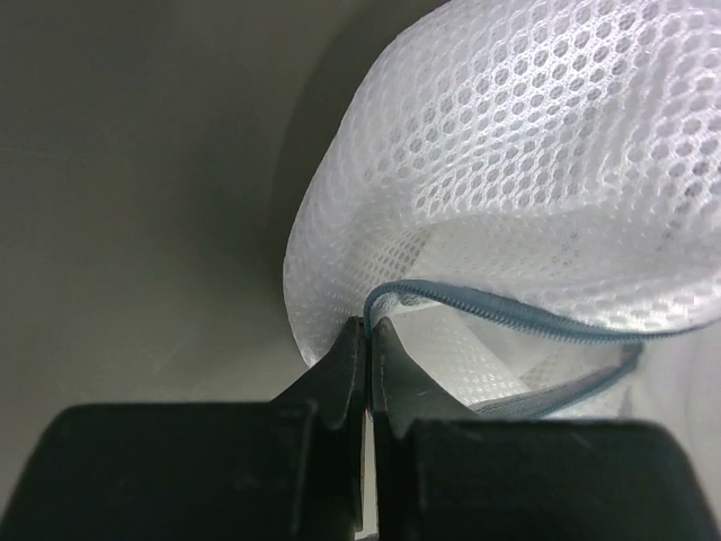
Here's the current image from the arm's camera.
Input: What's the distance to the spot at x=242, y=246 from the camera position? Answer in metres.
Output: 0.124 metres
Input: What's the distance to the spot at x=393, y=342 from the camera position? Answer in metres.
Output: 0.117 metres
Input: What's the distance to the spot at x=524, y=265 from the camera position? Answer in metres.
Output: 0.111 metres
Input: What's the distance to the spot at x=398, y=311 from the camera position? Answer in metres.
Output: 0.138 metres
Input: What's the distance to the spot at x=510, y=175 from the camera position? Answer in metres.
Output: 0.106 metres
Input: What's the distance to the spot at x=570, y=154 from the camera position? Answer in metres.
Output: 0.101 metres
